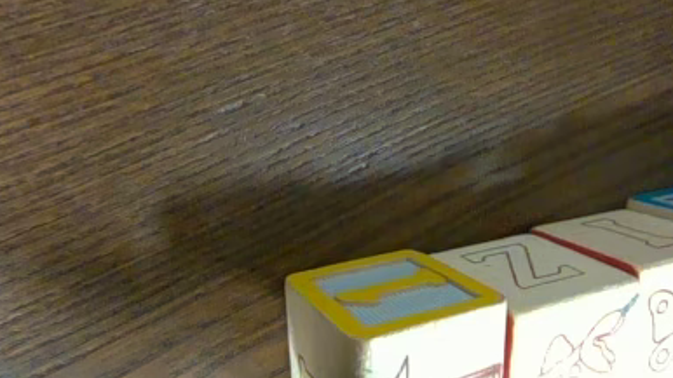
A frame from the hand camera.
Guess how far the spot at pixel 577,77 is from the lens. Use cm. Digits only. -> 13.3
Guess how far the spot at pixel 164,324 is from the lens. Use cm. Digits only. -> 10.1
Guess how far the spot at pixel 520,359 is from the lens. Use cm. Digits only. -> 9.4
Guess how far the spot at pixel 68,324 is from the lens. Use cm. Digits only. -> 9.3
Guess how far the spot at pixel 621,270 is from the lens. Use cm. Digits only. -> 10.8
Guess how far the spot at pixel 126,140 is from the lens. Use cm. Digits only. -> 9.2
